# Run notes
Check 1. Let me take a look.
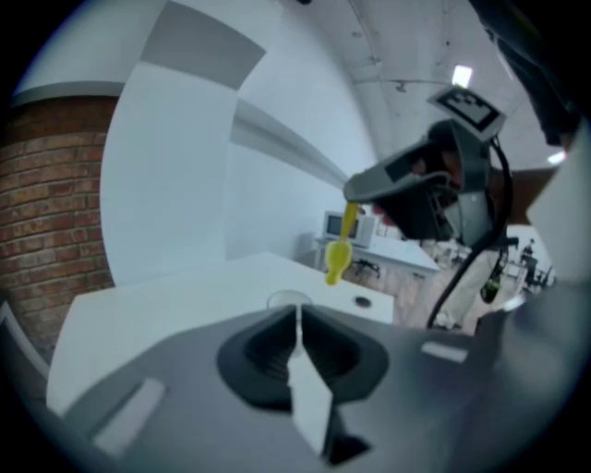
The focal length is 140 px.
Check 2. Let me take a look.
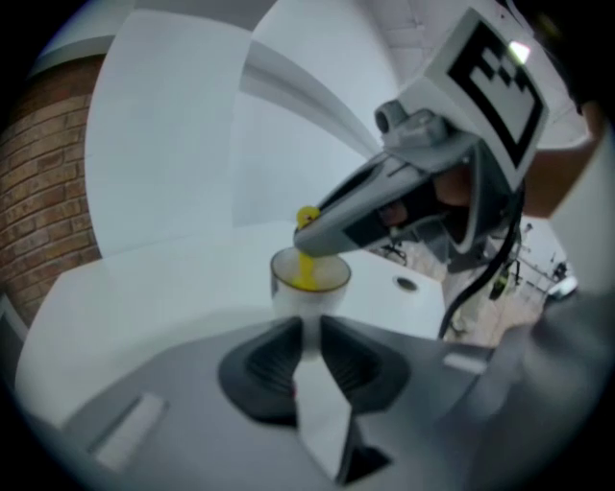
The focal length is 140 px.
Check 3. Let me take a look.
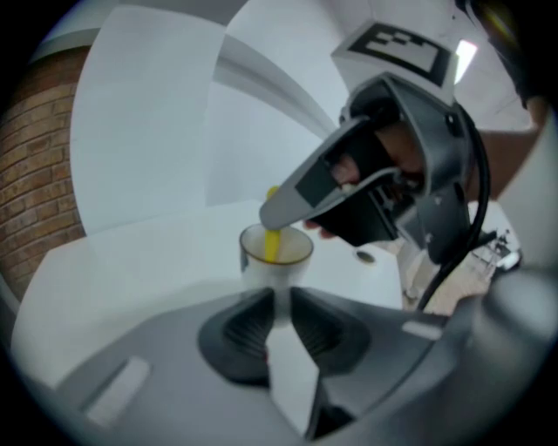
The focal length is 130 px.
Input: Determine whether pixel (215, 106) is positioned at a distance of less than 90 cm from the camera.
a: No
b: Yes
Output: b
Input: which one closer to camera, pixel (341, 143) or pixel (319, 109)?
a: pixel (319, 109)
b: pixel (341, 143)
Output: b
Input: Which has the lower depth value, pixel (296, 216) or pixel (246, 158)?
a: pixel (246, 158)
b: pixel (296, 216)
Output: b
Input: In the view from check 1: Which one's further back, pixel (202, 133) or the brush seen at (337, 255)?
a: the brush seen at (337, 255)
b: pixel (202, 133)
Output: b
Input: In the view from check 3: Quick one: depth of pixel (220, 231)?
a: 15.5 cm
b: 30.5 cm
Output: b
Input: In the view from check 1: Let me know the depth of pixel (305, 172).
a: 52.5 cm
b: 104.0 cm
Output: b
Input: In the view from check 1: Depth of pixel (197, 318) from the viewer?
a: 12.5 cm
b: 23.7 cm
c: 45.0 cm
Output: b
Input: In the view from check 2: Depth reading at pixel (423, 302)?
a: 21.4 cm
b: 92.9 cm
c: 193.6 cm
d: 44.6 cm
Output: a
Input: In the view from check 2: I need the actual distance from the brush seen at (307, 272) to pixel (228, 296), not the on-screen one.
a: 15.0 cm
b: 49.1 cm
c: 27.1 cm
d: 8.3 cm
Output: a
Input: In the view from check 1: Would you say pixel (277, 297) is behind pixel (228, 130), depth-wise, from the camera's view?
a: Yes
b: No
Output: b
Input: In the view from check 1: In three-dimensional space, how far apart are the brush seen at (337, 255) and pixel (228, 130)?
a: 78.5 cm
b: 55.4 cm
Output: b
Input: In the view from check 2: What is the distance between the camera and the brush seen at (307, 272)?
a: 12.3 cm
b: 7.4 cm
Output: a
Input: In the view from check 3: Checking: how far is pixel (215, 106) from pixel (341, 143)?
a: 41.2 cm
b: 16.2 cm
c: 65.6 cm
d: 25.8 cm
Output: c
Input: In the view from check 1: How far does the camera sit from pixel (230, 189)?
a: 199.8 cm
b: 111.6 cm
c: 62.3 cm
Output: c
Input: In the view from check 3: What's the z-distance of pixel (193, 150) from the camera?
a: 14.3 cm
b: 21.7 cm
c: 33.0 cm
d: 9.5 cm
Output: c
